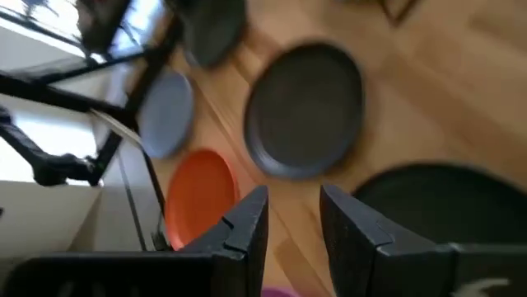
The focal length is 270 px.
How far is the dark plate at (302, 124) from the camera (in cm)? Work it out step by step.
Actual size: about 18.8 cm
Opposite edges: (300, 177), (308, 44)
Apparent size = sqrt((308 - 300)^2 + (177 - 44)^2) = 133 px
Depth = focal length * actual size / apparent size = 270 * 18.8 / 133 = 38.2 cm
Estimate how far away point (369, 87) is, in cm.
33.4
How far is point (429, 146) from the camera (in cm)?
28.1
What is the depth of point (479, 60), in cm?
26.5
